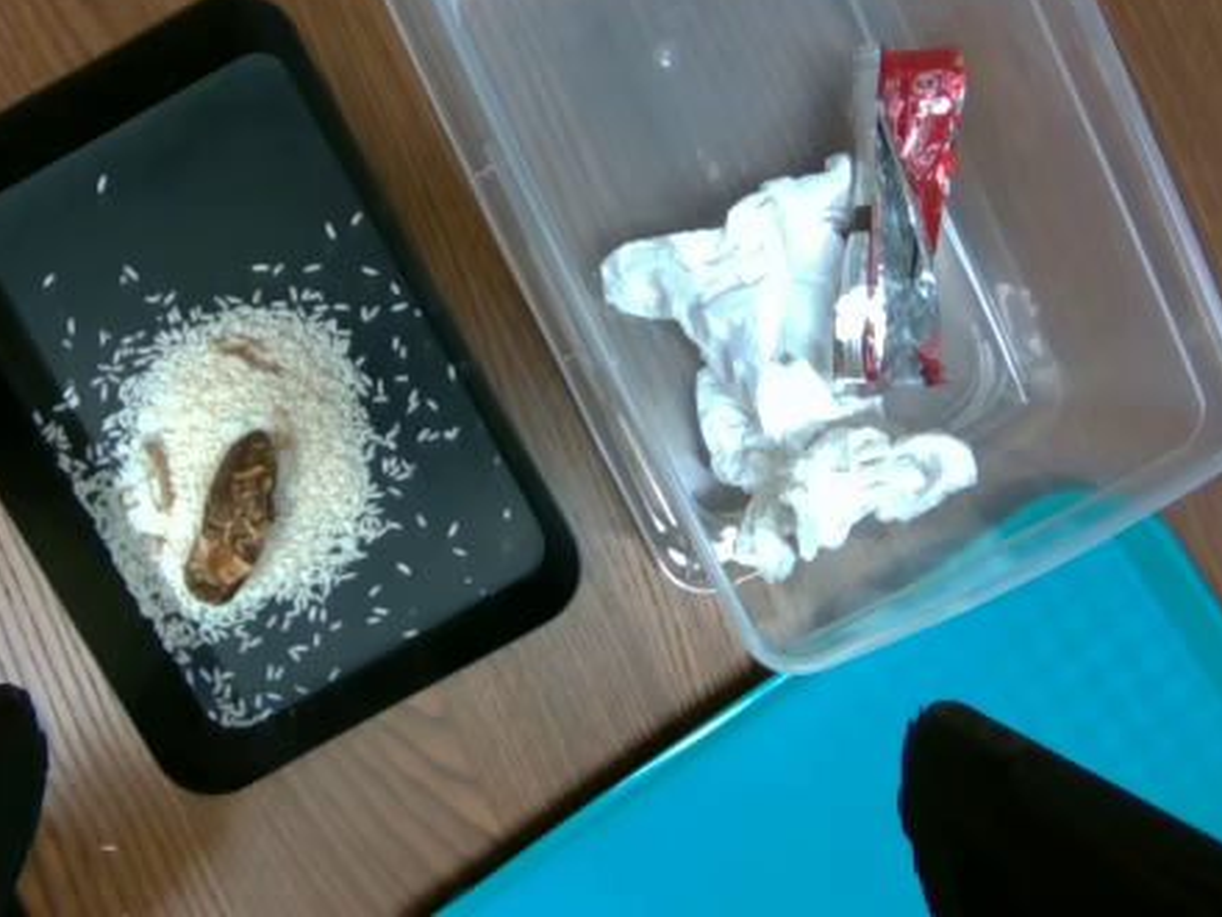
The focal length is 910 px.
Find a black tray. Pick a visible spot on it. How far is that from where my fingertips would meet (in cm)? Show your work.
Where the fingertips would meet: at (469, 739), depth ≈ 9.5 cm
Black tray: at (193, 120), depth ≈ 36.8 cm
Forward = object depth − fingertip depth = 36.8 − 9.5 = 27.3 cm
Right of the fingertips ≈ -11.6 cm
Down from the fingertips ≈ -15.6 cm
Total distance = √(forward² + right² + down²) = √(27.3² + (-11.6)² + (-15.6)²) = 33.5 cm
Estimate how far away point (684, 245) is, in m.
0.339
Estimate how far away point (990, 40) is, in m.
0.331
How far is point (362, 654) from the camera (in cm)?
38.9
